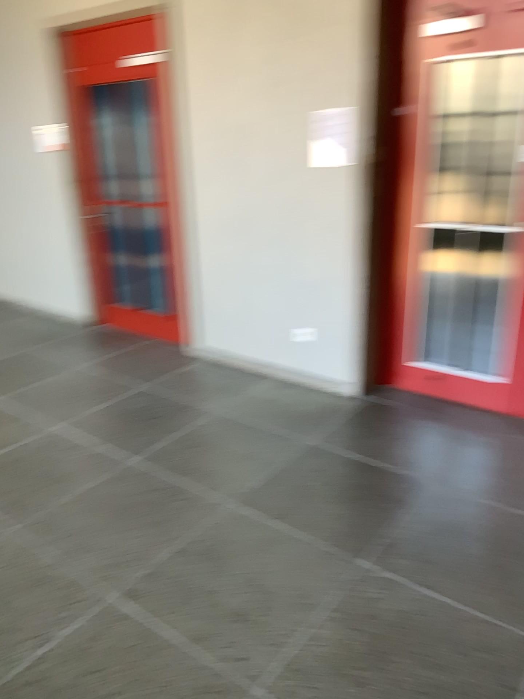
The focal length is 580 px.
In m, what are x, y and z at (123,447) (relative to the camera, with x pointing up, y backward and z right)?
(-0.58, -3.18, -0.76)

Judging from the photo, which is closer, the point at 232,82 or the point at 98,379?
the point at 232,82

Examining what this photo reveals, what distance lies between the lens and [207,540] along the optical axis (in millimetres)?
2420

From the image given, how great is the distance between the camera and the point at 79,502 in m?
2.71

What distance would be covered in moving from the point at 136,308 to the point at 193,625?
306 centimetres

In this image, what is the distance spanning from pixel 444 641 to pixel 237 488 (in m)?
1.16

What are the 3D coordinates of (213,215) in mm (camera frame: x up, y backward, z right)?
(840, -3871, -320)

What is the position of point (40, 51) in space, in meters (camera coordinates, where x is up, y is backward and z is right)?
(2.17, -4.34, -1.64)

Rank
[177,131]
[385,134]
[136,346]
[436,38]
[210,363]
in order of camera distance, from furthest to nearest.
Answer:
[136,346] > [210,363] > [177,131] > [385,134] > [436,38]

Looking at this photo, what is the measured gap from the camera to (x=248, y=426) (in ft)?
11.1

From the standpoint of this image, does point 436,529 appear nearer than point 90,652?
No

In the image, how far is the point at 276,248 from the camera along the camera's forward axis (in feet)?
12.5

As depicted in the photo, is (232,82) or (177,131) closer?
(232,82)

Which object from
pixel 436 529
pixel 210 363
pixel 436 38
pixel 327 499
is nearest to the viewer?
pixel 436 529

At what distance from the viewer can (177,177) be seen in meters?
3.96

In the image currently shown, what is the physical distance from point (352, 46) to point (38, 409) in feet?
9.41

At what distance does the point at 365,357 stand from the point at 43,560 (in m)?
2.26

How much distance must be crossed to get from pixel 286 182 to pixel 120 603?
8.46 feet

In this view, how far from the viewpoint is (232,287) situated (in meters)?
4.02

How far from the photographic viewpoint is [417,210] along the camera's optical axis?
10.6 feet

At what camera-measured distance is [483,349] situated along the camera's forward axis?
3.40 m

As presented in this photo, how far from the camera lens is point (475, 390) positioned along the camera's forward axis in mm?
3492

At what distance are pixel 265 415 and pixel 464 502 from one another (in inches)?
50.8
